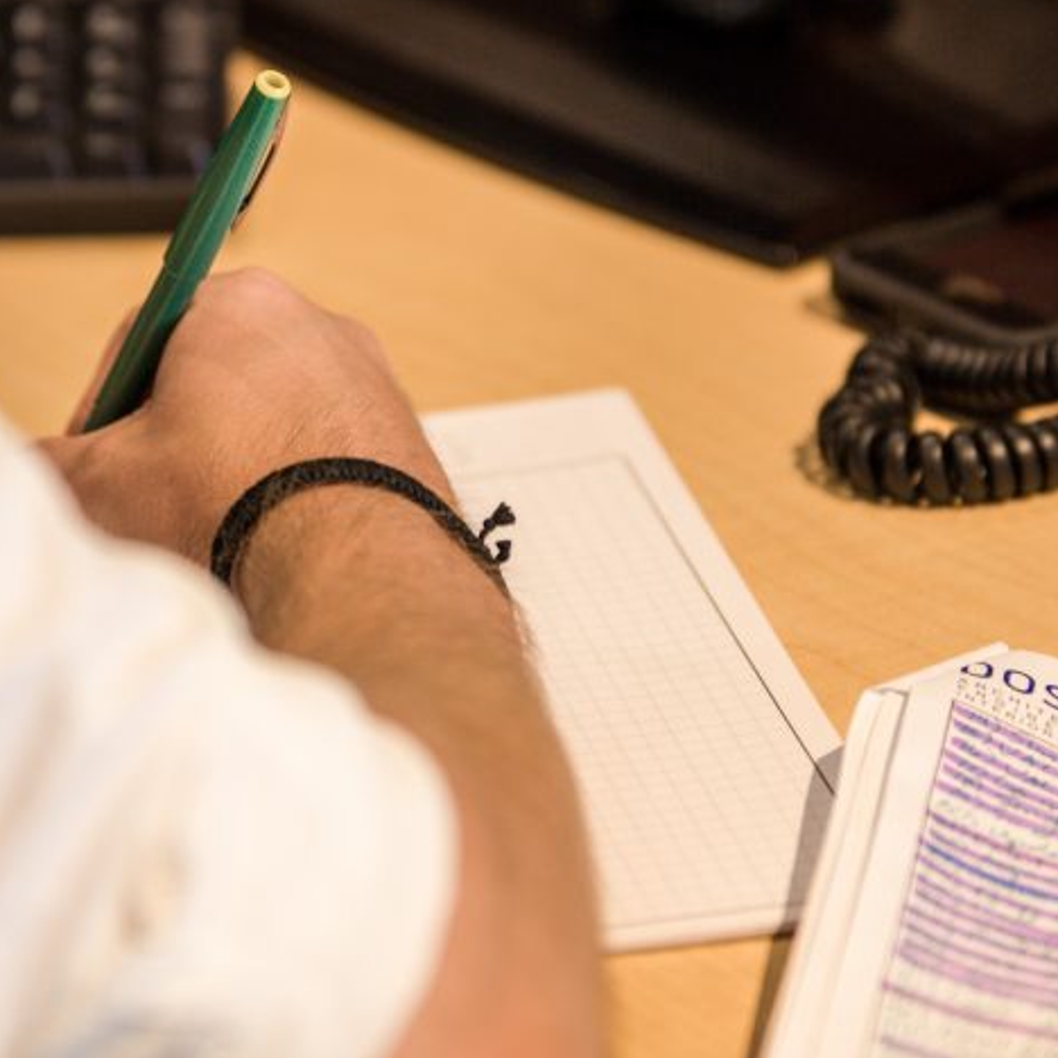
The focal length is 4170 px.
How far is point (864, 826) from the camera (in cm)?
89.5
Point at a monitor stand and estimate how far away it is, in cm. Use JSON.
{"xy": [697, 55], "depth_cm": 122.4}
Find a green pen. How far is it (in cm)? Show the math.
Location: (195, 245)
Endpoints: (89, 430), (279, 75)
Size in pixels = √((279 - 89)² + (430 - 75)²) = 403 px
Physical size ≈ 9.6 cm
Depth = focal length · physical size / size in pixels = 4170 · 9.6 / 403 = 99.3 cm
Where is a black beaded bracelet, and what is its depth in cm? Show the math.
Location: (358, 480)
Endpoints: (229, 509), (514, 516)
Size in pixels = √((514 - 229)² + (516 - 509)²) = 285 px
Physical size ≈ 6.4 cm
Depth = focal length · physical size / size in pixels = 4170 · 6.4 / 285 = 93.6 cm
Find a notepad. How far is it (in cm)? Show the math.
Location: (654, 670)
Endpoints: (536, 401), (760, 932)
Size in pixels = √((760 - 536)² + (932 - 401)²) = 576 px
Physical size ≈ 13.3 cm
Depth = focal length · physical size / size in pixels = 4170 · 13.3 / 576 = 96.3 cm
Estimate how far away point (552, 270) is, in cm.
113.7
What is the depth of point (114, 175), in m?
1.161
